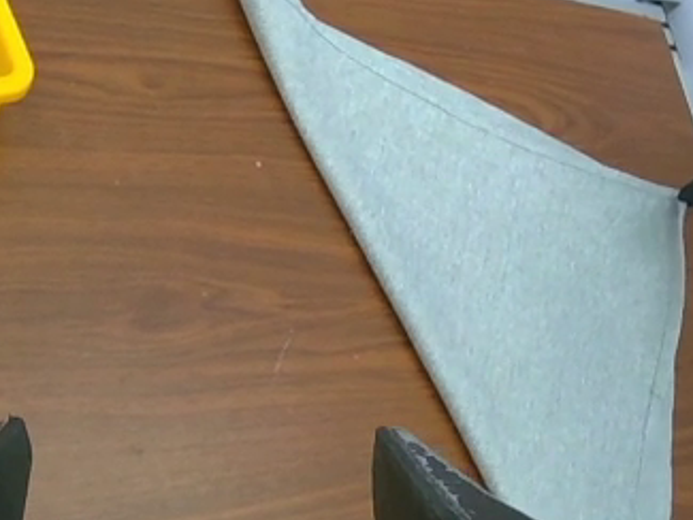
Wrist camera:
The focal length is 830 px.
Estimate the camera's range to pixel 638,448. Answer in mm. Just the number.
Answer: 697
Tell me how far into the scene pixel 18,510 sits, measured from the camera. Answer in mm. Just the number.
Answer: 133
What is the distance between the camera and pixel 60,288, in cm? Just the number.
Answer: 49.8
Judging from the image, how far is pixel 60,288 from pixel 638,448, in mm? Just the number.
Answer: 477
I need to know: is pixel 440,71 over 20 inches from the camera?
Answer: Yes
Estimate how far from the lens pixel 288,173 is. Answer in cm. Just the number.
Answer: 62.1
